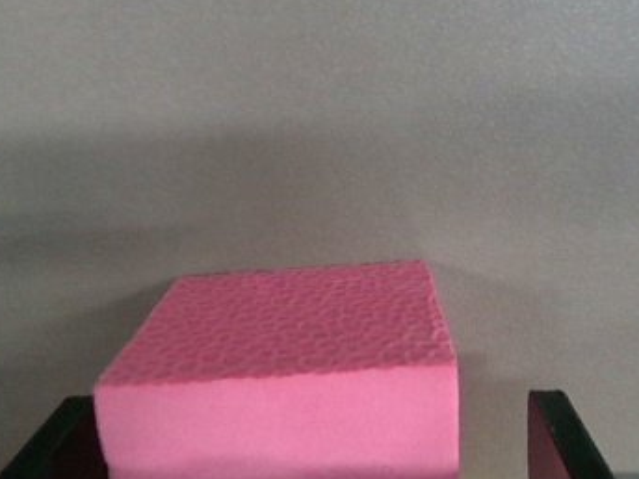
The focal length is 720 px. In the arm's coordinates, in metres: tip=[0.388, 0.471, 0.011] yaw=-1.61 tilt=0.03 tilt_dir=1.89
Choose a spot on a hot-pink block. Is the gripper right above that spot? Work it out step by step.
Hot-pink block: at (286, 411)
Where the gripper would land: (317, 405)
Offset right in the image ≈ -0.001 m
Offset up in the image ≈ 0.023 m
Image right, in the arm's axes = (cos(yaw), sin(yaw)) = (cos(-1.61), sin(-1.61)) = (-0.039, -0.999)
Image up, in the arm's axes = (-sin(yaw), cos(yaw)) = (0.999, -0.039)
Move = offset right * image right + offset up * image up = -0.001 * (-0.039, -0.999) + 0.023 * (0.999, -0.039) = (0.023, 0.000) m
Goal = tip + move = (0.388, 0.471) + (0.023, 0.000) = (0.411, 0.471) m
Distance to move = sqrt(0.023^2 + 0.000^2) = 0.023 m
Lined up (within 0.02 m)? 0.023 >= 0.02, so no
